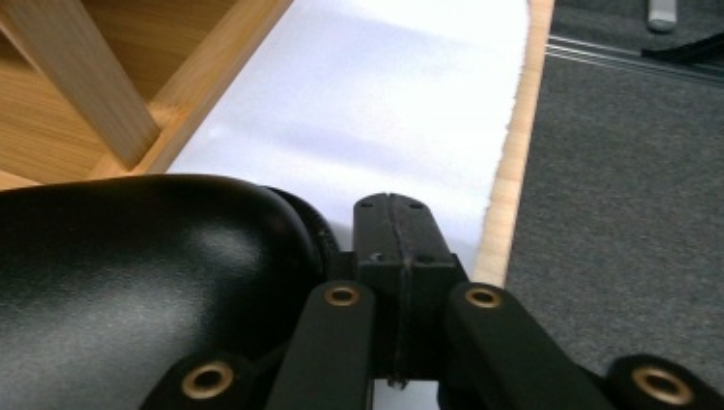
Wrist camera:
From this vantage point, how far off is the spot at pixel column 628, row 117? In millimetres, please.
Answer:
985 mm
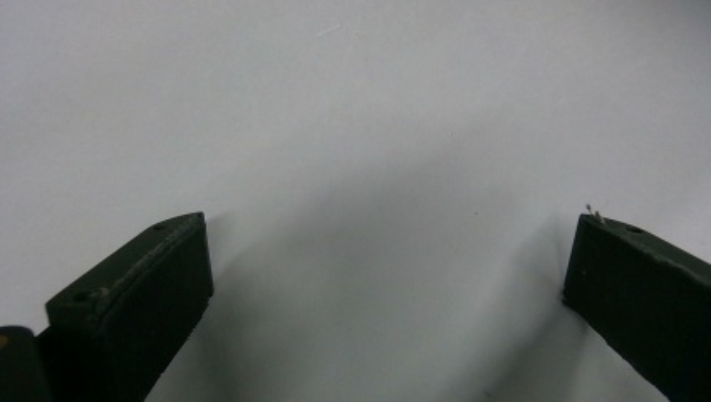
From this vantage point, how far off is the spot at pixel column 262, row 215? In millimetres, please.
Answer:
111 mm
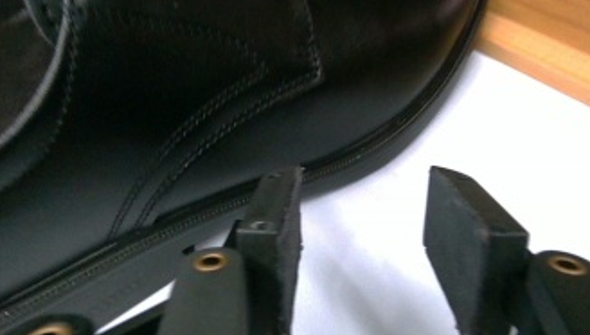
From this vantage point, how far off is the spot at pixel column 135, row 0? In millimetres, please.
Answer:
103 mm
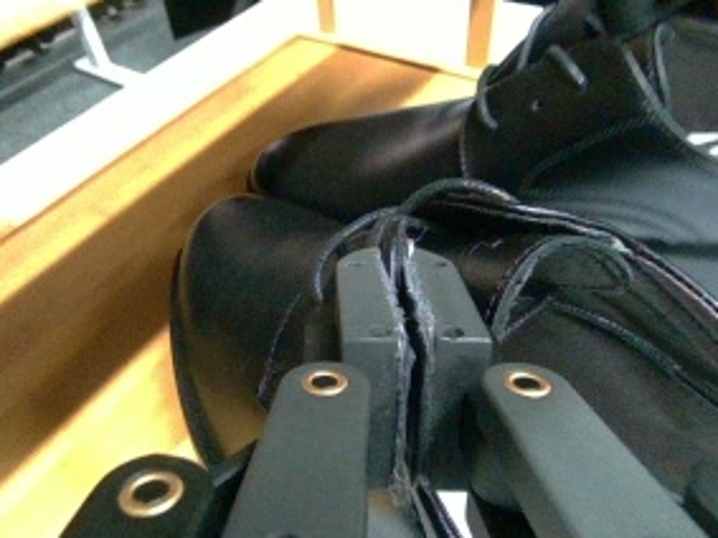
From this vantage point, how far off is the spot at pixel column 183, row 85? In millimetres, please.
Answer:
430 mm
